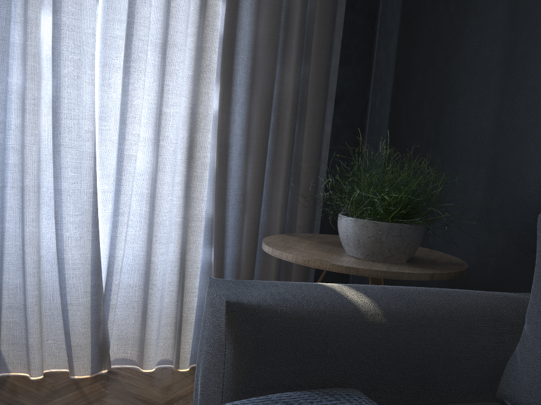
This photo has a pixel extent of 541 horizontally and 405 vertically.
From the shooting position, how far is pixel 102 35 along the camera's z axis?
1.98m

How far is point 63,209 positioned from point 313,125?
0.99m

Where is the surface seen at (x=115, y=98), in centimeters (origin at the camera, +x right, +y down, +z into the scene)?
(-56, -38, 201)

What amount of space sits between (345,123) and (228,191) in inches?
26.6

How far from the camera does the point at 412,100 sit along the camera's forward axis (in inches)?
84.4

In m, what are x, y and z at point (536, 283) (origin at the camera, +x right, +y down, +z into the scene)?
(0.49, 0.15, 1.01)

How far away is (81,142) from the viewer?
6.41 feet

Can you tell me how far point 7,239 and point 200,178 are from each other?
707 millimetres

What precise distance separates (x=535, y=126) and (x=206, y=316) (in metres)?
1.04

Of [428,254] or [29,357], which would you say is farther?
[29,357]

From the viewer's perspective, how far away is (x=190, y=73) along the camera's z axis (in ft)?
6.85

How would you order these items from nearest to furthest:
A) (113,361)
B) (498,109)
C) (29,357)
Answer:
(498,109)
(29,357)
(113,361)

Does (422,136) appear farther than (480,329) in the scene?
Yes

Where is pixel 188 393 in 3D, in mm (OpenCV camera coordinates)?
(-287, 673, 1956)

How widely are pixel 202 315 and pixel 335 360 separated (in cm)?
124

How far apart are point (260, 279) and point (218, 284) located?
112 centimetres

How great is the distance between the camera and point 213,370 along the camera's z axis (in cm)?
104

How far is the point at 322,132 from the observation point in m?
2.23

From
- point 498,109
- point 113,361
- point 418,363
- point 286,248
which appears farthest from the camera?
point 113,361

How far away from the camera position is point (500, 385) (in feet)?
3.51

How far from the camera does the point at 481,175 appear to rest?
1.72 meters

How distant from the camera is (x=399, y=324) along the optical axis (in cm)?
109
